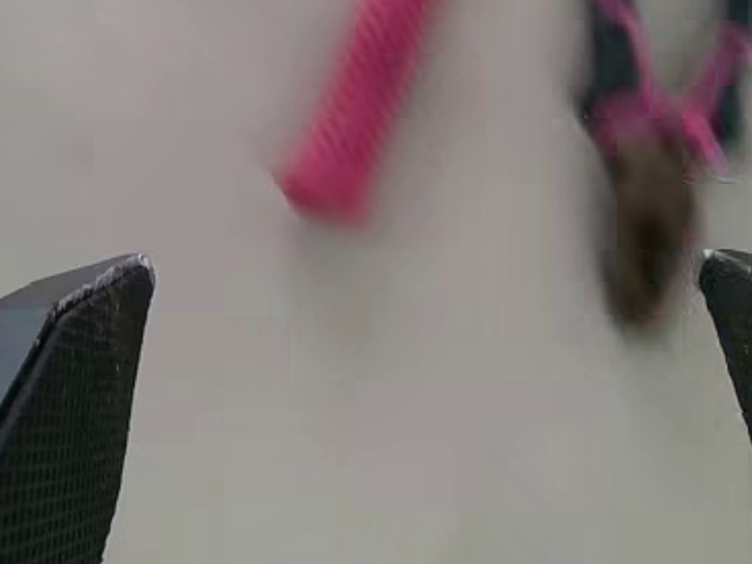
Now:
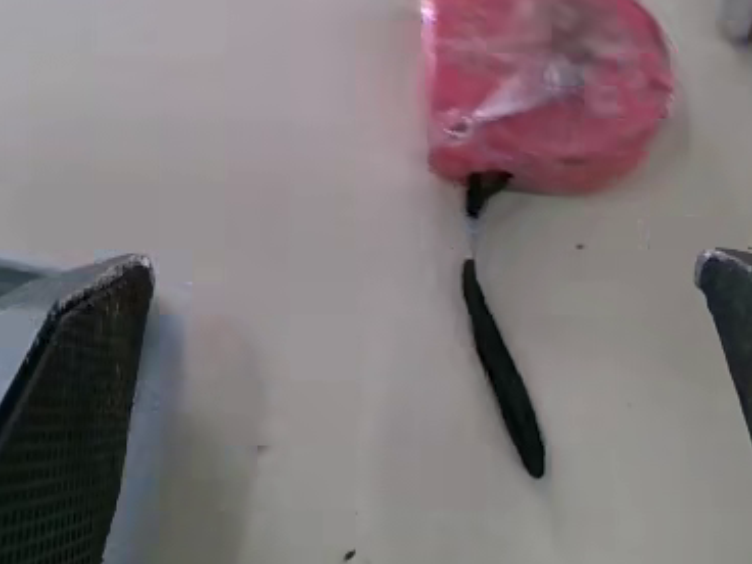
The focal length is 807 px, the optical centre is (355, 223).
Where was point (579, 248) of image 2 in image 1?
out of view
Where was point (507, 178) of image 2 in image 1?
out of view
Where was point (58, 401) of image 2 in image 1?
on the gripper
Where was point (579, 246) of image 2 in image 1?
out of view
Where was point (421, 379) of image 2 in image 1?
out of view
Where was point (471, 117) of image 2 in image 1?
out of view
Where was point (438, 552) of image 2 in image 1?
out of view
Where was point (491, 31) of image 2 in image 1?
out of view
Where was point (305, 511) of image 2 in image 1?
out of view
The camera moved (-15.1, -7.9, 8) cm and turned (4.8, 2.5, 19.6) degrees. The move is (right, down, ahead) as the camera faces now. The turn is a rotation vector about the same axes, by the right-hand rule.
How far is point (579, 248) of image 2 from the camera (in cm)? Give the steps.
In image 1: out of view, so can't triangulate
Depth by eye ~ 18.6 cm
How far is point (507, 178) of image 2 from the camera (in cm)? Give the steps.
In image 1: out of view, so can't triangulate
Depth by eye ~ 19.0 cm
